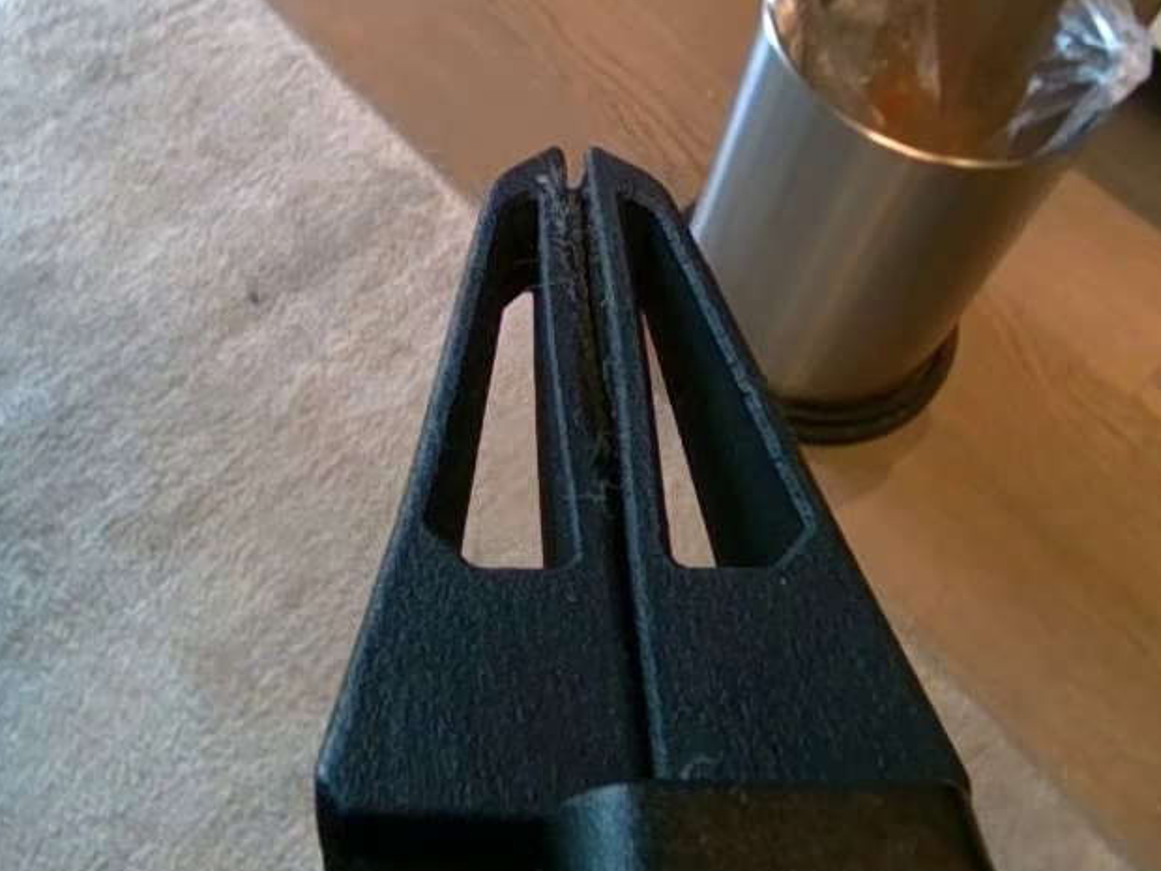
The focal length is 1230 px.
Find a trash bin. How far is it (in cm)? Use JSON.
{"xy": [955, 40], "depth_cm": 75.0}
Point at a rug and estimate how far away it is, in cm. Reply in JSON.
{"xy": [122, 236], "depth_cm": 94.1}
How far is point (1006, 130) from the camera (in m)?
0.720
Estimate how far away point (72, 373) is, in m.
0.875
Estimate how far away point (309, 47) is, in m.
1.059
